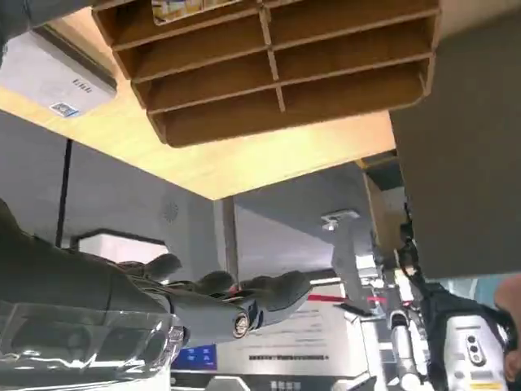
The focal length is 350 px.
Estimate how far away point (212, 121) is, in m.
0.291
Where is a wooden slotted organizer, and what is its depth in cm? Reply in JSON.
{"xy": [262, 65], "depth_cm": 26.0}
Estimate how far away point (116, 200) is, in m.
2.812
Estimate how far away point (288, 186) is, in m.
2.836
